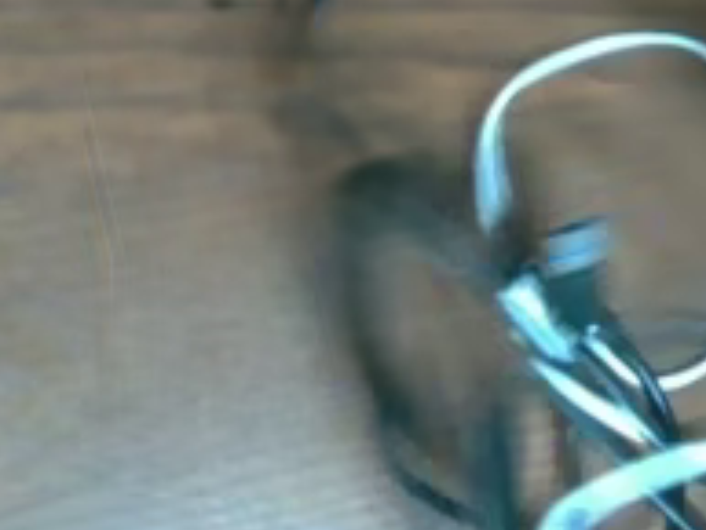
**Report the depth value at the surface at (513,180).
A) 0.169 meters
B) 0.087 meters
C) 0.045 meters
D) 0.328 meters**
D

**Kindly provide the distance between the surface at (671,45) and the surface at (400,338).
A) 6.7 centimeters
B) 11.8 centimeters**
B

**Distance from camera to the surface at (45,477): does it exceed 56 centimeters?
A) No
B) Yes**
A

